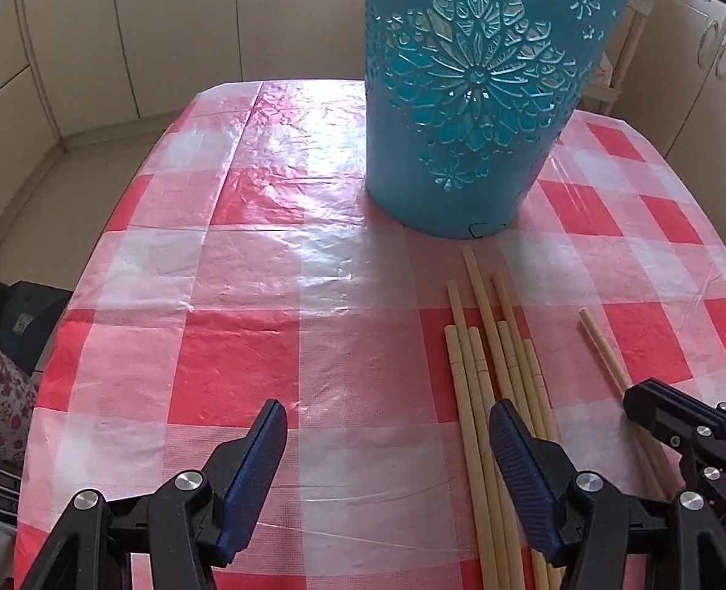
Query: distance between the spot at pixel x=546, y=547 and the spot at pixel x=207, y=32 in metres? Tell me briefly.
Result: About 1.164 meters, straight-line.
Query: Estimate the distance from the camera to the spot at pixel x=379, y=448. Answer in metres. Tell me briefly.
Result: 0.137 meters, roughly.
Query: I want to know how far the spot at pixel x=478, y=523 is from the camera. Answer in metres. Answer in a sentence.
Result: It's about 0.119 meters away.
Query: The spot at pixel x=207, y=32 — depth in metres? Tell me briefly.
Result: Roughly 0.792 meters from the viewpoint.
